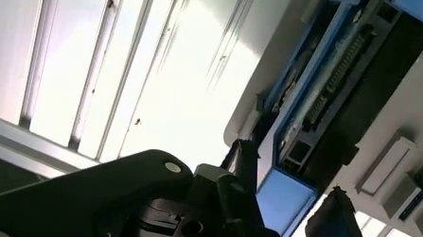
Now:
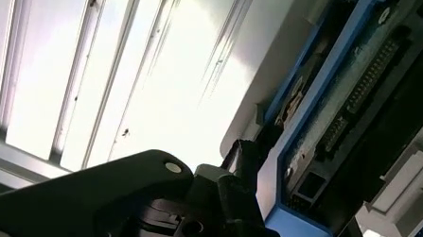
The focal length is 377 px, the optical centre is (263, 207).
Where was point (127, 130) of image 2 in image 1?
[139, 120]
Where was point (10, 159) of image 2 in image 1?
[33, 145]
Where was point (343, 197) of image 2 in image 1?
[325, 161]
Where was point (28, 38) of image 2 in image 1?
[53, 36]
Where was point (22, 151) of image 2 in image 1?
[44, 139]
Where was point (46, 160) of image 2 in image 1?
[66, 146]
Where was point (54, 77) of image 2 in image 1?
[74, 71]
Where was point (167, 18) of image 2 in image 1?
[177, 18]
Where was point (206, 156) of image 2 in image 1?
[210, 143]
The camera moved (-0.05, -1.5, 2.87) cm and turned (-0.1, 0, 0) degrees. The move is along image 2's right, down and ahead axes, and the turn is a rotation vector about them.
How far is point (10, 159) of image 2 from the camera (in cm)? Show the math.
Same point in image 1: (33, 145)
Lens distortion: small
Without the rotation = (33, 145) rotated by (0.1, 0, 0) degrees = (33, 144)
Parallax in x = 33 − 10 = 23 px
Pixels from centre = 33 − 263 = -230 px
Depth = (focal length × move right − pixels from centre × move ahead) / parallax = (377 × (-0.05) − (-230) × 2.87) / 23 = (-18.85 − (-660.1)) / 23 = 641.25 / 23 = 27.9 cm
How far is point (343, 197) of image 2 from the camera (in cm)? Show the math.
Same point in image 1: (325, 161)
Lens distortion: small
Without the rotation = (325, 161) rotated by (0.1, 0, 0) degrees = (325, 160)
Parallax in y = 160 − 197 = -37 px
Pixels from centre = 160 − 207 = -47 px
Depth = (focal length × move down − pixels from centre × move ahead) / parallax = (377 × (-1.5) − (-47) × 2.87) / (-37) = (-565.5 − (-134.89)) / (-37) = -430.61 / (-37) = 11.6 cm
